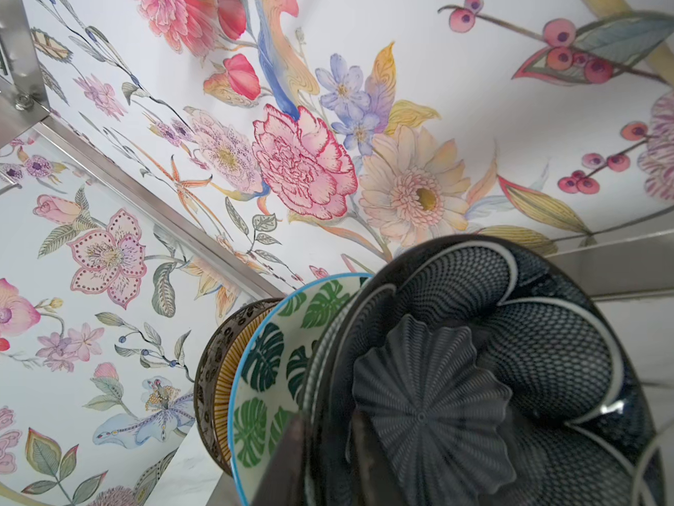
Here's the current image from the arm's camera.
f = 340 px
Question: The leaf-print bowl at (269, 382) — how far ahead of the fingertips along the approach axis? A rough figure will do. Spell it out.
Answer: five centimetres

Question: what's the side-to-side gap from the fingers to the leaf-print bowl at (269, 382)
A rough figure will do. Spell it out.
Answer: three centimetres to the left

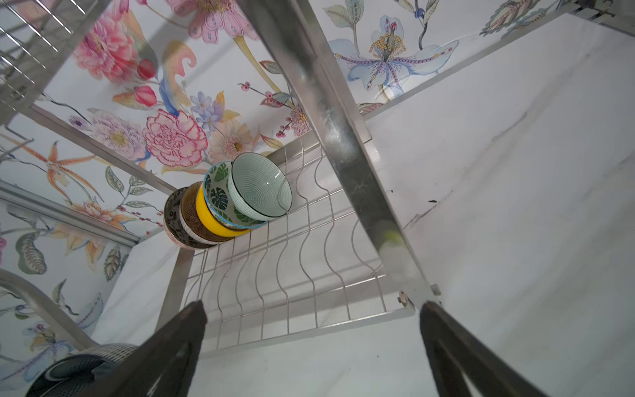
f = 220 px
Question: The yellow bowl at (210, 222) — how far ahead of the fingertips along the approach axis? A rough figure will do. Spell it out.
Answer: twenty-one centimetres

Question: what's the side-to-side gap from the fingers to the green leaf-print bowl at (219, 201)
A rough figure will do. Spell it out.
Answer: fourteen centimetres to the left

